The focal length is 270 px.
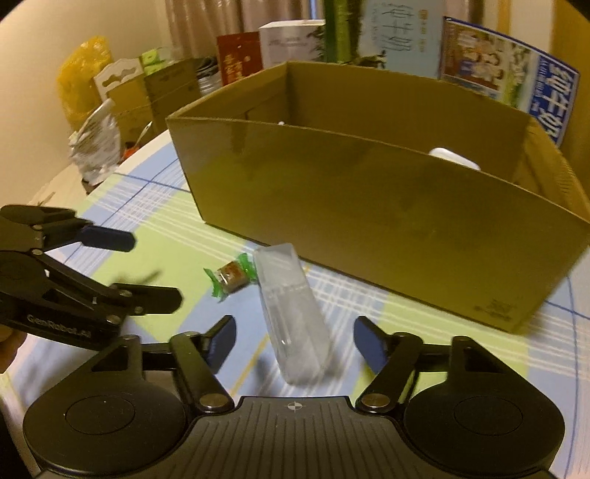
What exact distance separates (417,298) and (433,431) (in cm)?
18.5

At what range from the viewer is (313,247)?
0.23 meters

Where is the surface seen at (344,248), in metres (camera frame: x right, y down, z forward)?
(0.039, -0.006, 0.214)

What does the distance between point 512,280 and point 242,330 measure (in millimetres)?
208

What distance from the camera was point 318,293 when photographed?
233 millimetres

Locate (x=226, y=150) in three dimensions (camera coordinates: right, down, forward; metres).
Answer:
(-0.052, -0.080, 0.197)

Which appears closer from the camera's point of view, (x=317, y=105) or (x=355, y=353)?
(x=355, y=353)

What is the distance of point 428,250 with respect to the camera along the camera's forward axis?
0.17 m

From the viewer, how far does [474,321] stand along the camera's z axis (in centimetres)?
19.8

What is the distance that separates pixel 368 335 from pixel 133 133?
1.32 m

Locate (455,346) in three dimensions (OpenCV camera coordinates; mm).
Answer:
(54, 31, 78)

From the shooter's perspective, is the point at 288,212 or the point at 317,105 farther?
the point at 317,105

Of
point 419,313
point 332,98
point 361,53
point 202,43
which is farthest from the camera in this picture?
point 202,43

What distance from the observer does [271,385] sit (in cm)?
18.2

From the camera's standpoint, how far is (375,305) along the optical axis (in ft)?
0.72

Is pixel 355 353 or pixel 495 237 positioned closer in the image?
pixel 495 237

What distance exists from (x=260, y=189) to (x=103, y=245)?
14.6 cm

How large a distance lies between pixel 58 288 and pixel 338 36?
0.53 metres

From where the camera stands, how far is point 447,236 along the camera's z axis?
0.15 m

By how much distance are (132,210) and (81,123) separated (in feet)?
4.45

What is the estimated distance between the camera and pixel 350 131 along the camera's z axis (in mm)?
357

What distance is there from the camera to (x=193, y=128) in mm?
197

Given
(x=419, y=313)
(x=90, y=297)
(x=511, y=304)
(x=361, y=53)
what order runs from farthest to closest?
(x=361, y=53)
(x=419, y=313)
(x=511, y=304)
(x=90, y=297)
